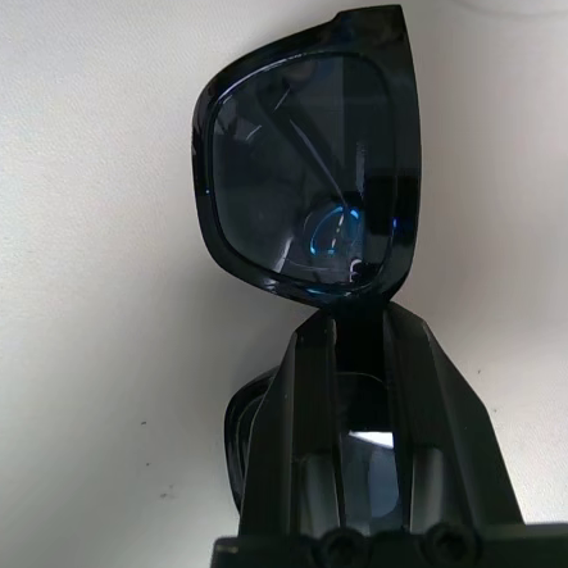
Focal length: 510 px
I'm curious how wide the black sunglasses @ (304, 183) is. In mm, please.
About 54 millimeters.
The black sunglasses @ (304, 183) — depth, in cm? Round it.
About 12 centimeters.
